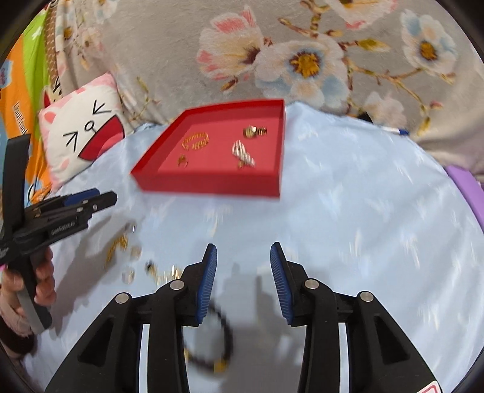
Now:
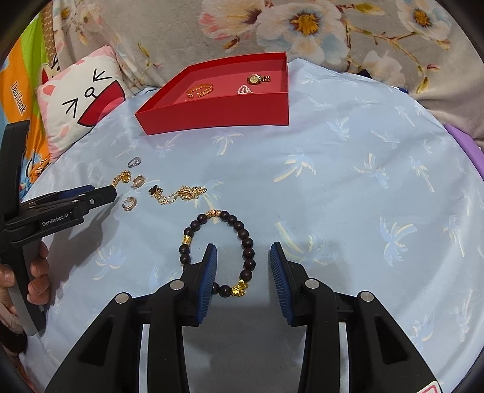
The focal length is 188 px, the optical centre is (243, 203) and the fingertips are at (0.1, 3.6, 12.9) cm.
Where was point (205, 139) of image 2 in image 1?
[197, 213]
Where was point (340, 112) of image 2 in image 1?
[335, 179]
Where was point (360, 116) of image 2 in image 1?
[356, 182]
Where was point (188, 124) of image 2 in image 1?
[181, 190]
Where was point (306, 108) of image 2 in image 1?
[300, 173]
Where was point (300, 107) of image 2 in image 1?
[294, 172]
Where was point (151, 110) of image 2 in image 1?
[144, 172]
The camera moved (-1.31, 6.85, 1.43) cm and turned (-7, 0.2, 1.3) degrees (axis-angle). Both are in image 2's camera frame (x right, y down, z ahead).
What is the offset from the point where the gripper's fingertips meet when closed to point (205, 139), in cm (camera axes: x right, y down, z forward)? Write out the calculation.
Match in image 1: (197, 213)
Lens distortion: too large to triangulate
Depth ≈ 23.7 cm
Right of the camera ≈ -5.0 cm
Down from the camera ≈ -8.6 cm
From the fingertips = (right, down, depth) - fingertips = (-5.0, -8.6, 23.7) - (0.1, 3.6, 12.9) = (-5.1, -12.2, 10.8) cm
Would closing now pinch that exact spot? no
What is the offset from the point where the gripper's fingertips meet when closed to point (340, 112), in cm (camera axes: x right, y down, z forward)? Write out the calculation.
Match in image 1: (335, 179)
Lens distortion: too large to triangulate
Depth ≈ 23.5 cm
Right of the camera ≈ 14.8 cm
Down from the camera ≈ -13.9 cm
From the fingertips = (right, down, depth) - fingertips = (14.8, -13.9, 23.5) - (0.1, 3.6, 12.9) = (14.7, -17.5, 10.6) cm
Would closing now pinch that exact spot? no
